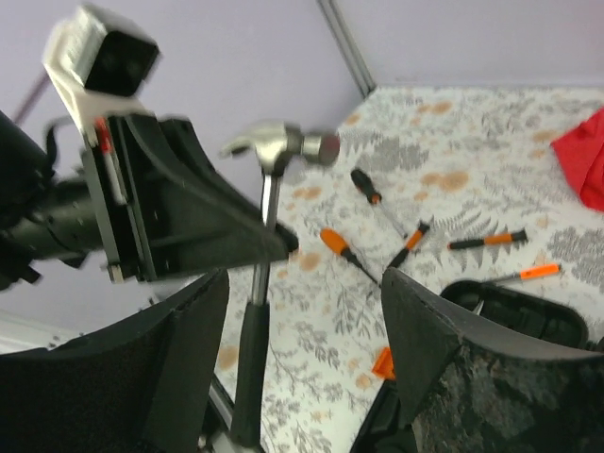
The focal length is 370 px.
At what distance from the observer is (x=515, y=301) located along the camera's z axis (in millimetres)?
389

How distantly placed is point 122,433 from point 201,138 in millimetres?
756

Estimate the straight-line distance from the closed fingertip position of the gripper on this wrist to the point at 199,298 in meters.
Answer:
0.05

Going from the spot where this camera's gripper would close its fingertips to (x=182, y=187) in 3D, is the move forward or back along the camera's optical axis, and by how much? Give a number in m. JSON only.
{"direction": "forward", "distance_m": 0.059}

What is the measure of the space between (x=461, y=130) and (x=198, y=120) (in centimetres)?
50.7

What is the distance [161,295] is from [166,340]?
0.77 metres

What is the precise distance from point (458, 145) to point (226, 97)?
468 millimetres

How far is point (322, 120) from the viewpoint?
924mm

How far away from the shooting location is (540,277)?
41.4 centimetres

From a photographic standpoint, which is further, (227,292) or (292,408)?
(292,408)

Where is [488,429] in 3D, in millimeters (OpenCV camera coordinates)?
(33, 36, 66)

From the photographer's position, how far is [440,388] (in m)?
0.08

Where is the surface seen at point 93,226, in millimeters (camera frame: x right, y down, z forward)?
(-131, -2, 227)

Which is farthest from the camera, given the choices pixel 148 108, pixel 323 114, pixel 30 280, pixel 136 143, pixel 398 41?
pixel 323 114

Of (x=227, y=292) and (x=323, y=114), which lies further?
(x=323, y=114)

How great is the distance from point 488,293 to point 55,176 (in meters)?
0.42

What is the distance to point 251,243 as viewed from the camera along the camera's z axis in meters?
0.20

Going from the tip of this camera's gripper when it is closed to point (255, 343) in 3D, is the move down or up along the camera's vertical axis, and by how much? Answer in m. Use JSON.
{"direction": "down", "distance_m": 0.051}

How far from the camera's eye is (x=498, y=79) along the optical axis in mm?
678

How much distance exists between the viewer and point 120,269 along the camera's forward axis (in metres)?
0.20

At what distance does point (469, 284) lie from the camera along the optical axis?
0.42 metres

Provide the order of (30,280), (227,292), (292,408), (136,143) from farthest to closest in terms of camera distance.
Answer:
(292,408) > (30,280) > (136,143) > (227,292)

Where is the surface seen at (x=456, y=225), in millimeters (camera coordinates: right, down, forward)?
(214, -8, 522)

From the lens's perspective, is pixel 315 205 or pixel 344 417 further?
pixel 315 205

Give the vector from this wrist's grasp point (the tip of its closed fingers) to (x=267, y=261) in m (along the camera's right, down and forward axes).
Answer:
(-0.020, -0.001, 0.055)

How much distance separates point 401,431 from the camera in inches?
14.43

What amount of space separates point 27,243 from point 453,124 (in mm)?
656
